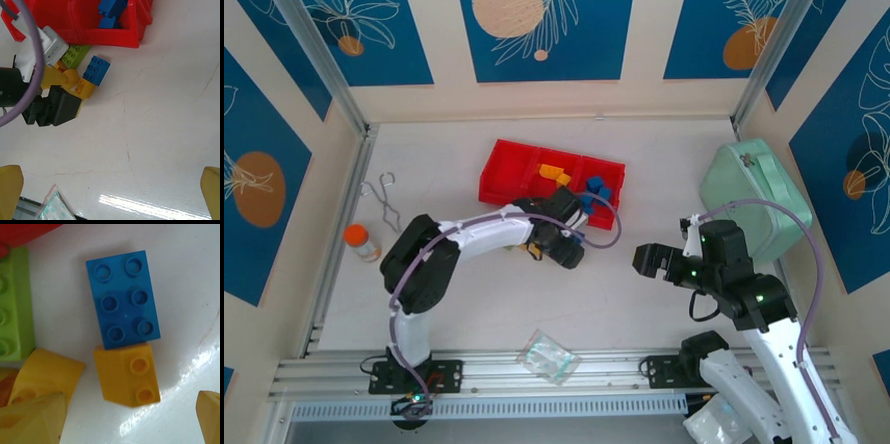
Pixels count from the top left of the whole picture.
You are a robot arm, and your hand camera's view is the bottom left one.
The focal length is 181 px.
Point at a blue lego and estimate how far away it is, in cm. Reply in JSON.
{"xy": [122, 299], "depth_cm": 9.5}
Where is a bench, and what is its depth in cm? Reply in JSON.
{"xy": [219, 288], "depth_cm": 11.9}
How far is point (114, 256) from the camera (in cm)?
9.3
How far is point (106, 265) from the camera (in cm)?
9.1
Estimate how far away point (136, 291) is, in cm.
9.5
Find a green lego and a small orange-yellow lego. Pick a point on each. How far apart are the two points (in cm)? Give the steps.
Green lego: pixel (4, 311), depth ≈ 9.0 cm
Small orange-yellow lego: pixel (129, 375), depth ≈ 9.1 cm
Offset in the image plane ≈ 7.1 cm
Depth offset = 9.1 - 9.0 = 0.1 cm
Straight-line distance = √(offset in the image plane² + depth offset²) = √(7.1² + 0.1²) = 7.1 cm
